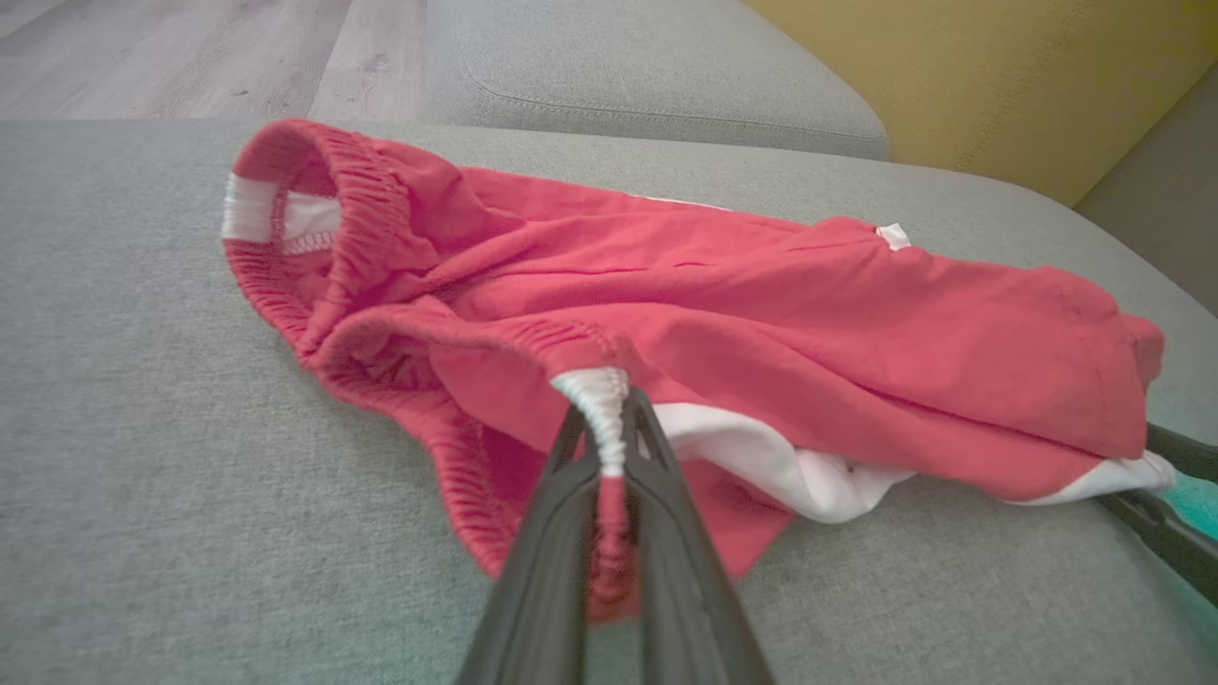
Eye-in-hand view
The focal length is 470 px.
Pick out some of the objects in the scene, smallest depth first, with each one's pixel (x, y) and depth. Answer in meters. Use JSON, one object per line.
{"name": "gray sofa", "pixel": [181, 501], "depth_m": 0.116}
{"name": "yellow cushion", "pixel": [1045, 96], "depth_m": 0.498}

